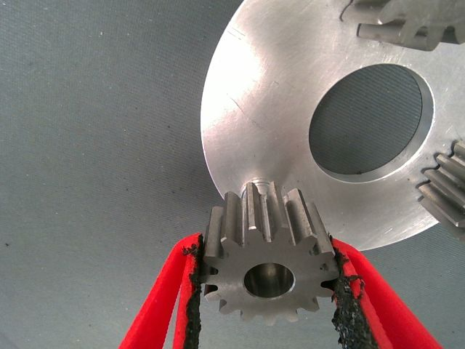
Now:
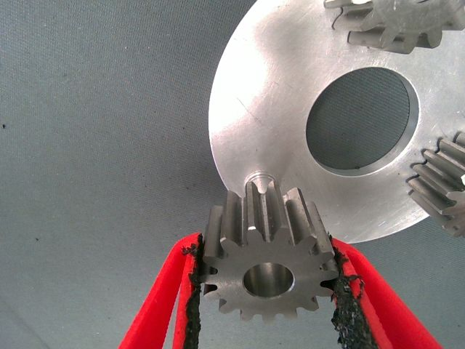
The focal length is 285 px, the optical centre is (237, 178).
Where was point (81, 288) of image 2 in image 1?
[59, 295]
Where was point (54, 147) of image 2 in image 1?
[22, 145]
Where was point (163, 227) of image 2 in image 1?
[146, 233]
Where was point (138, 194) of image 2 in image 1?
[119, 198]
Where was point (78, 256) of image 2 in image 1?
[54, 262]
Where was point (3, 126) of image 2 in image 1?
out of view
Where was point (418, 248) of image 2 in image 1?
[417, 256]
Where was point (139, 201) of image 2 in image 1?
[120, 206]
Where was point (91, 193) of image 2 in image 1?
[66, 196]
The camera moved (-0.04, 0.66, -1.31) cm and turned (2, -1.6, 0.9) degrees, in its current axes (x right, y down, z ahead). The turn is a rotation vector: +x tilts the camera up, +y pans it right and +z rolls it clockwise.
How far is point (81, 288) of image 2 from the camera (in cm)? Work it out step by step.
In image 1: (59, 295)
Lens distortion: small
With the camera's turn undone = (59, 295) rotated by (-2, 1.6, -0.9) degrees = (69, 307)
Shift in y = 307 - 288 = 19 px
Pixels from centre = 307 - 178 = 129 px
Depth = (focal length · move down - pixels from centre · move ahead) / shift = (285 · 0.66 - 129 · (-1.31)) / 19 = (188.1 - (-168.99)) / 19 = 357.09 / 19 = 18.8 cm
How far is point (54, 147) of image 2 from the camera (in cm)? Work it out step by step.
In image 1: (22, 145)
Lens distortion: small
With the camera's turn undone = (22, 145) rotated by (-2, 1.6, -0.9) degrees = (34, 159)
Shift in x = 34 - 54 = -20 px
Pixels from centre = 34 - 237 = -203 px
Depth = (focal length · move right - pixels from centre · move ahead) / shift = (285 · (-0.04) - (-203) · (-1.31)) / (-20) = (-11.4 - 265.93) / (-20) = -277.33 / (-20) = 13.9 cm
